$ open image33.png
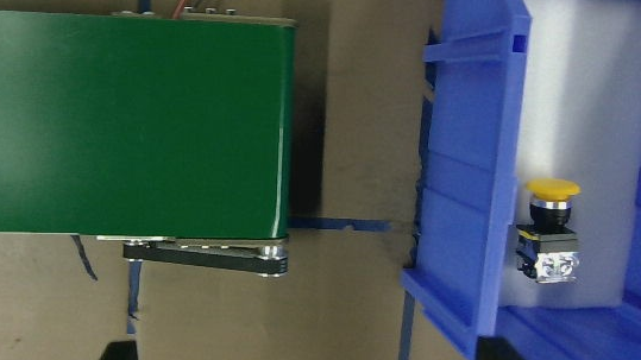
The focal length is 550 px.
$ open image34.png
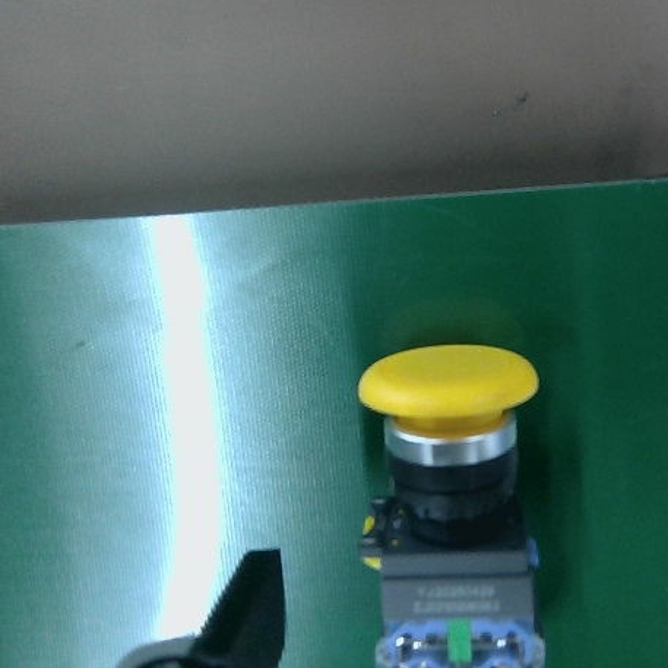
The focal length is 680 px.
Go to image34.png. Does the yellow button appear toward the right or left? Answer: Right
